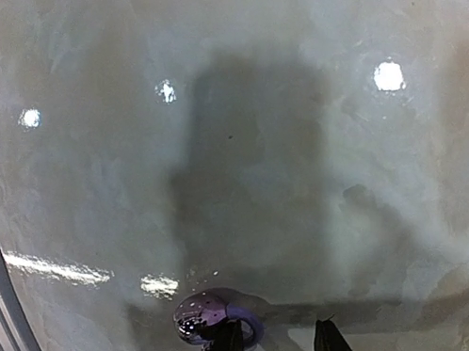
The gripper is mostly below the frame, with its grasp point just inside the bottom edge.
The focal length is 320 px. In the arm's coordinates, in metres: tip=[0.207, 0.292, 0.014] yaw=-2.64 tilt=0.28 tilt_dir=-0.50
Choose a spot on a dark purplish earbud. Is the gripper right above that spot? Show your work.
Dark purplish earbud: at (205, 312)
Where the gripper would land: (281, 323)
Offset right in the image ≈ -0.022 m
Offset up in the image ≈ 0.009 m
Image right, in the arm's axes = (cos(yaw), sin(yaw)) = (cos(-2.64), sin(-2.64)) = (-0.877, -0.481)
Image up, in the arm's axes = (-sin(yaw), cos(yaw)) = (0.481, -0.877)
Move = offset right × image right + offset up × image up = -0.022 × (-0.877, -0.481) + 0.009 × (0.481, -0.877) = (0.024, 0.003) m
New position = tip + move = (0.207, 0.292) + (0.024, 0.003) = (0.231, 0.295) m
Length of the move = √(0.024² + 0.003²) = 0.024 m
Lined up (within 0.02 m)? 0.024 ≥ 0.02, so no
